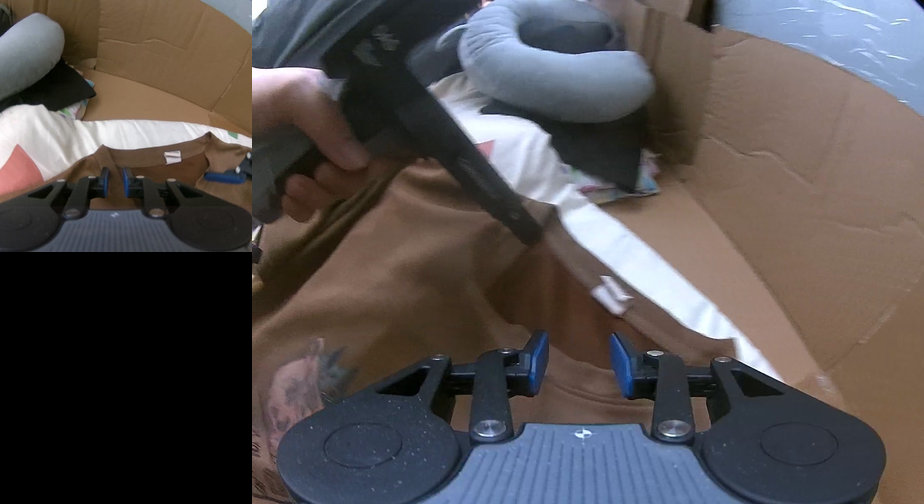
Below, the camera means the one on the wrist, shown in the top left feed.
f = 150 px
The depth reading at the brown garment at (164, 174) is 0.177 m.
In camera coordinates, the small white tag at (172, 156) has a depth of 0.190 m.
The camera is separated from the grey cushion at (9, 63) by 0.110 m.
